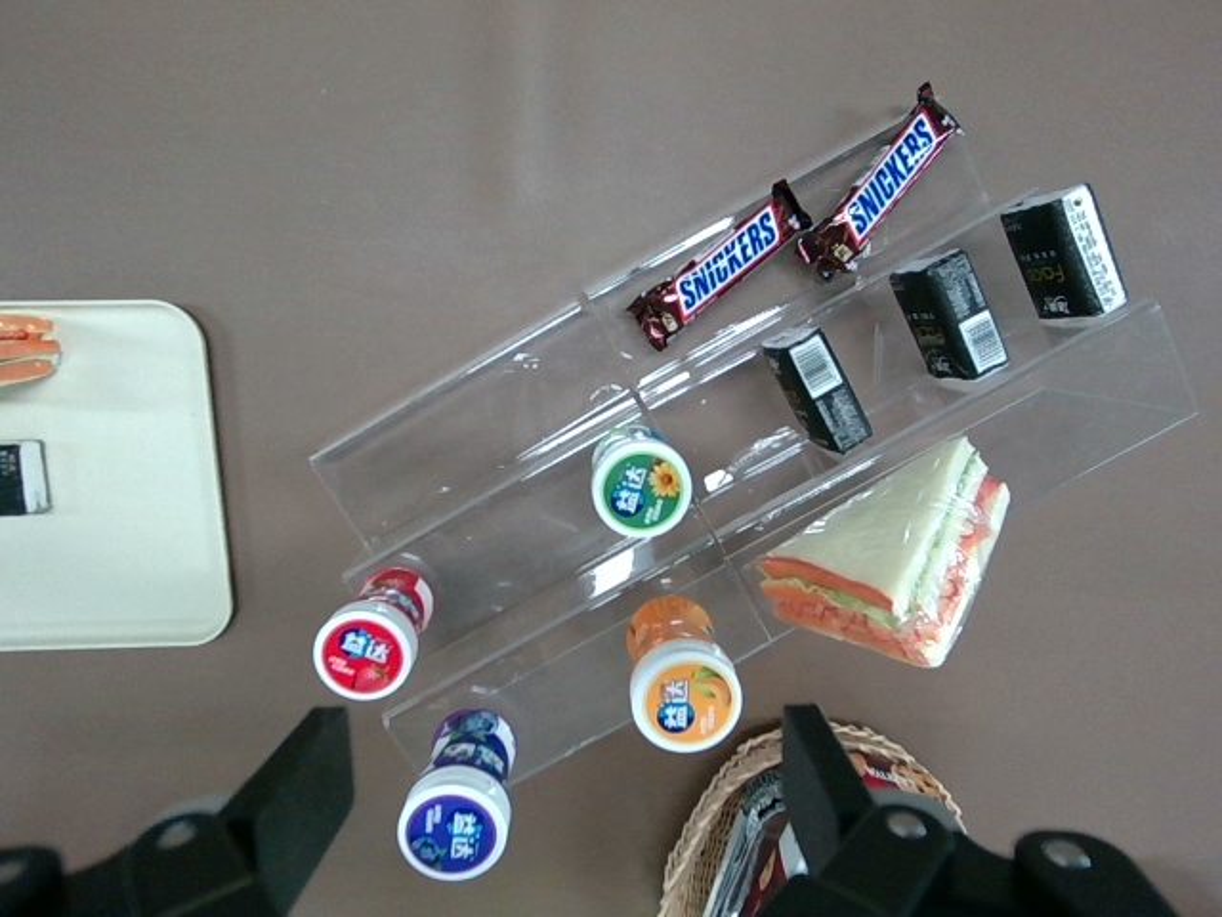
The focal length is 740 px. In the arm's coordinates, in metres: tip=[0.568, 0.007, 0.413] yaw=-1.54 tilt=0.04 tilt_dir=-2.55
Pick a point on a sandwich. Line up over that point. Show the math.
Sandwich: at (881, 574)
Spot straight below the gripper: (594, 483)
Error right in the image ≈ 0.137 m
Error up in the image ≈ -0.035 m
Image right, in the arm's axes = (cos(yaw), sin(yaw)) = (cos(-1.54), sin(-1.54)) = (0.031, -1.000)
Image up, in the arm's axes = (-sin(yaw), cos(yaw)) = (1.000, 0.031)
Move = error right × image right + error up × image up = 0.137 × (0.031, -1.000) + (-0.035) × (1.000, 0.031) = (-0.031, -0.138) m
Goal = tip + move = (0.568, 0.007) + (-0.031, -0.138) = (0.537, -0.131) m
Length of the move = √((-0.031)² + (-0.138)²) = 0.141 m
Lined up before the move (within 0.02 m)? 0.141 ≥ 0.02, so no
